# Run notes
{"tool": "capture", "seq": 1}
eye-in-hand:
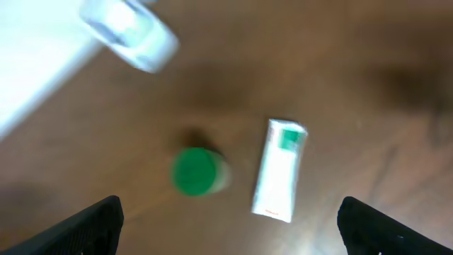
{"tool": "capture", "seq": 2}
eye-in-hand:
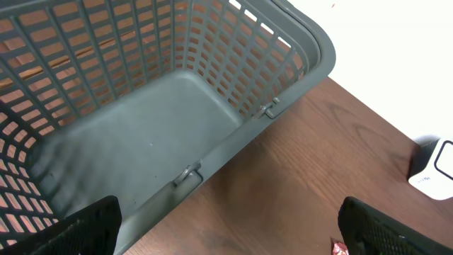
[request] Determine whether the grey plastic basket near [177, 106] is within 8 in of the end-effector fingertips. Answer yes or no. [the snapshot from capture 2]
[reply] No.
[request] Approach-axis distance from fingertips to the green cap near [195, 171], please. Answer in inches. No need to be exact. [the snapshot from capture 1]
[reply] 7
